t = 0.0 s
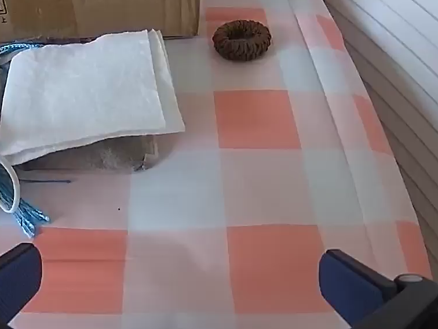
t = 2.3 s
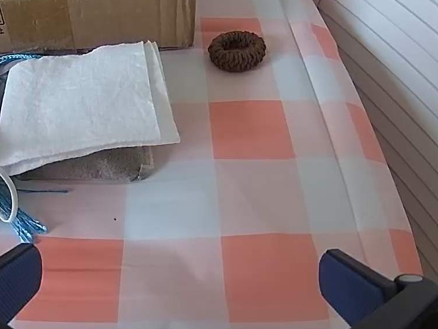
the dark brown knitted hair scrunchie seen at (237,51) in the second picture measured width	4.8 cm
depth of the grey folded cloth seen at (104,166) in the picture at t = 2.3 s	27.0 cm
